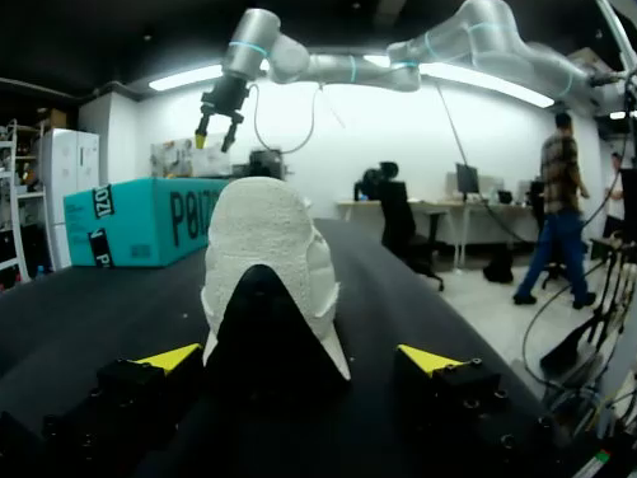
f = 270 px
I'm trying to tell which is farther from the camera, the spot at pixel (164,146) or the spot at pixel (149,187). Answer in a sentence.
=> Comparing the spot at pixel (164,146) with the spot at pixel (149,187), the object at greater depth is the spot at pixel (164,146).
Is the spot at pixel (191,301) more than 0.5 m from where the picture was taken?
=> no
How far from the camera would you say the spot at pixel (374,183) is? I need it in metres. Answer in a sentence.
=> In camera coordinates, the spot at pixel (374,183) has a depth of 2.98 m.
Depth of the spot at pixel (483,221) from the viewer? I need it in metres. Answer in a sentence.
=> The camera sees the spot at pixel (483,221) at a depth of 3.23 m.
